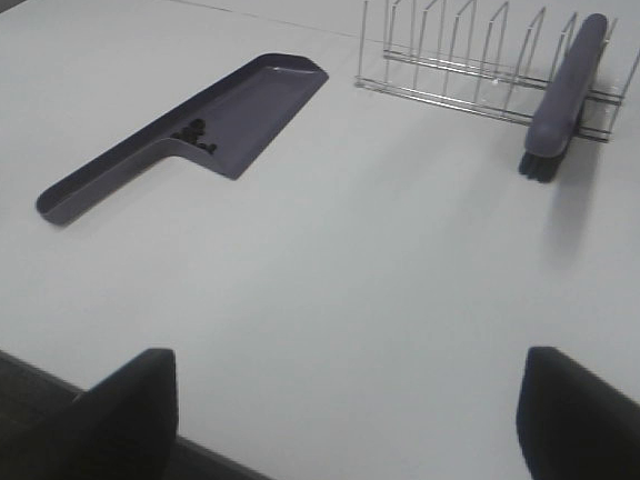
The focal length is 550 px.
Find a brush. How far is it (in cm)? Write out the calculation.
Pixel: (563, 89)
Edges: (546, 87), (584, 105)
Apparent size = √((584 - 546)² + (105 - 87)²) = 42 px
Real size ≈ 3.5 cm
Distance from the camera = focal length × real size / apparent size = 550 × 3.5 / 42 = 45.8 cm
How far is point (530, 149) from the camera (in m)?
0.42
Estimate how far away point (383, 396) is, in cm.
40.2
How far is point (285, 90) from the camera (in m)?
0.69
